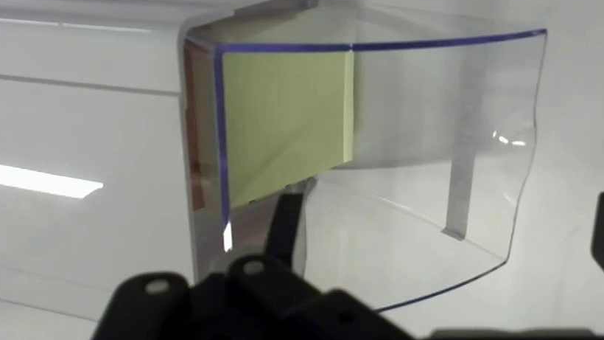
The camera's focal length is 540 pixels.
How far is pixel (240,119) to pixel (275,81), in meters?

0.025 meters.

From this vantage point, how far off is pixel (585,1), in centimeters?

22.7 centimeters.

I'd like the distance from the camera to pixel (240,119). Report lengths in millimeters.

204 millimeters.

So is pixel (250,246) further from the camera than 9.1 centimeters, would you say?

Yes.

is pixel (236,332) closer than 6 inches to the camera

Yes.

